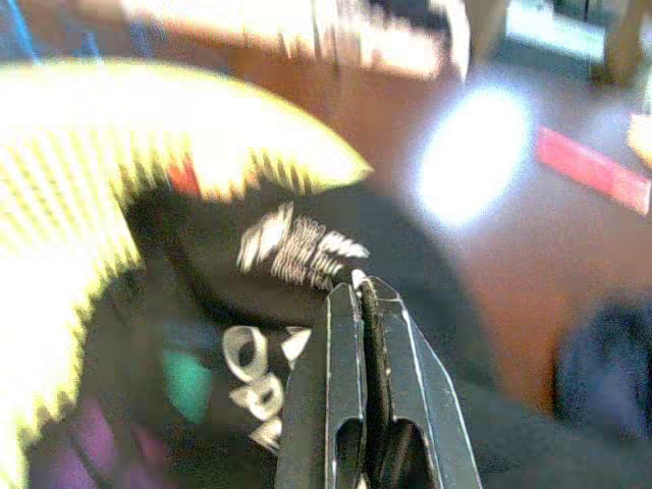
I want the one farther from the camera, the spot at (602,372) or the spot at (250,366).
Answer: I think the spot at (602,372).
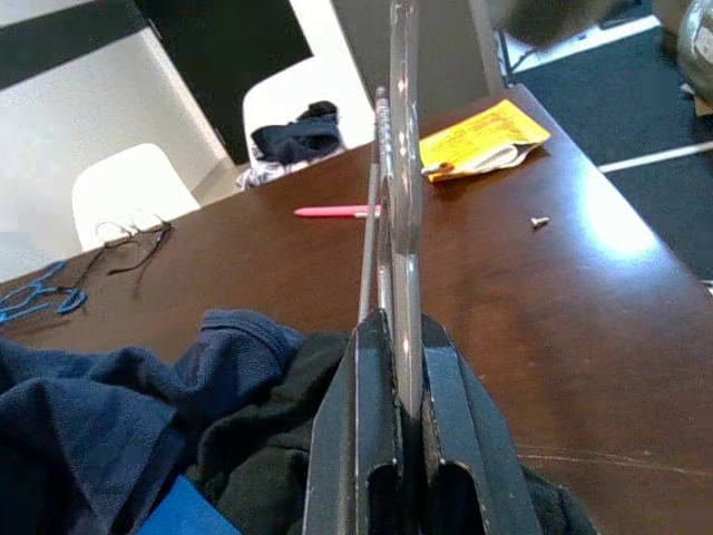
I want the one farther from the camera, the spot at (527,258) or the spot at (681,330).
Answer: I think the spot at (527,258).
